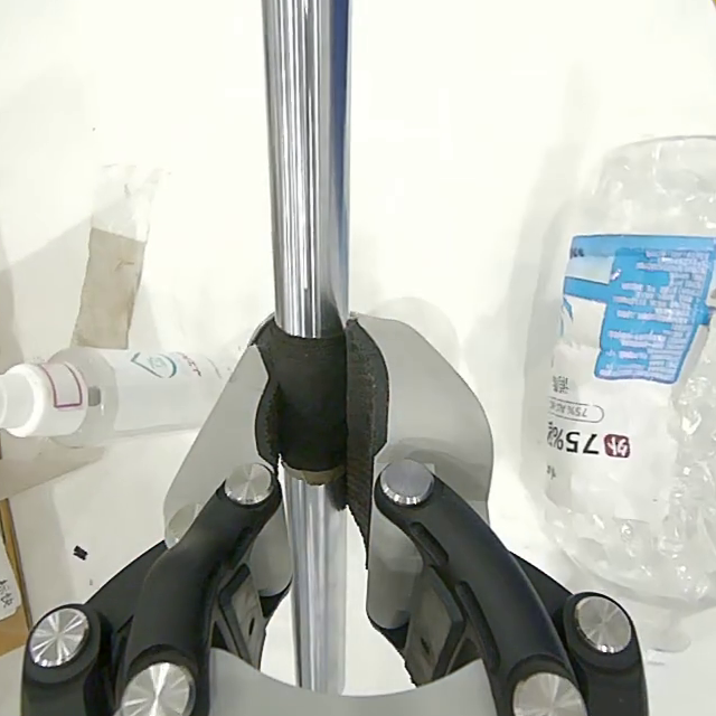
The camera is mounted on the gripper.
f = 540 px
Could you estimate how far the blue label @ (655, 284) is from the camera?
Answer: 15.4 cm
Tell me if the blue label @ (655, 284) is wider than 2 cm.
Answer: Yep
